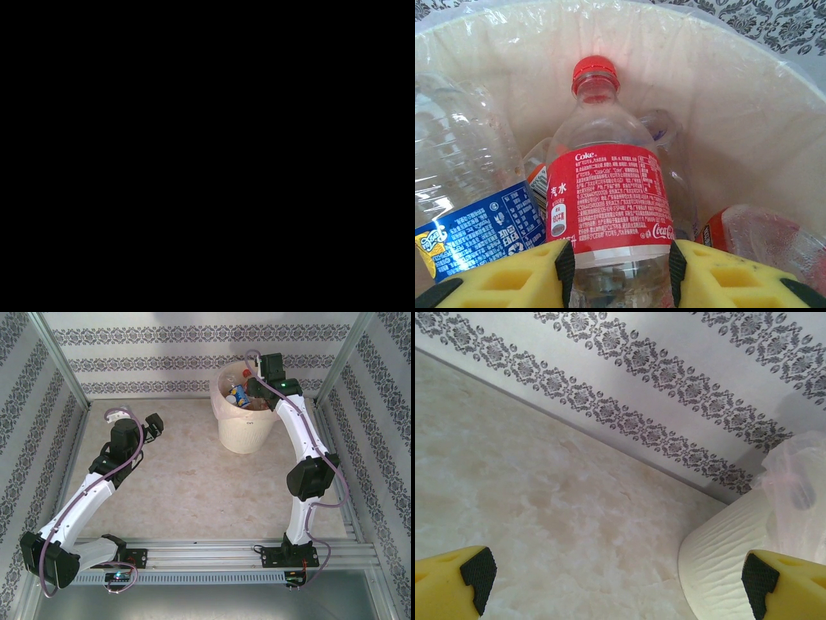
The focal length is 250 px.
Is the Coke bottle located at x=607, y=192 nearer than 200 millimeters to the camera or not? yep
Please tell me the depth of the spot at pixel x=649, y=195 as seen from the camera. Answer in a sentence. Seen from the camera, the spot at pixel x=649, y=195 lies at a depth of 108 millimeters.
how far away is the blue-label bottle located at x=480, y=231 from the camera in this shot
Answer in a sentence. The blue-label bottle located at x=480, y=231 lies at roughly 109 millimeters from the camera.
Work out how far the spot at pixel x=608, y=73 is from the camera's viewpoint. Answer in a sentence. From the viewpoint of this photo, the spot at pixel x=608, y=73 is 156 millimeters away.
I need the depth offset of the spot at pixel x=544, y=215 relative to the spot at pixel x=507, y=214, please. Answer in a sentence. The difference in camera distance, the spot at pixel x=544, y=215 minus the spot at pixel x=507, y=214, is 27 millimeters.
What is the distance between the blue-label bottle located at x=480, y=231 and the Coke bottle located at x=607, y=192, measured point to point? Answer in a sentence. Going straight from the blue-label bottle located at x=480, y=231 to the Coke bottle located at x=607, y=192 covers 59 millimeters.
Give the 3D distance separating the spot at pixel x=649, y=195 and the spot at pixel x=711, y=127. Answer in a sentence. The distance of the spot at pixel x=649, y=195 from the spot at pixel x=711, y=127 is about 92 millimeters.
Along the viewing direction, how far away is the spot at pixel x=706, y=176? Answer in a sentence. The range from the camera to the spot at pixel x=706, y=176 is 212 millimeters.
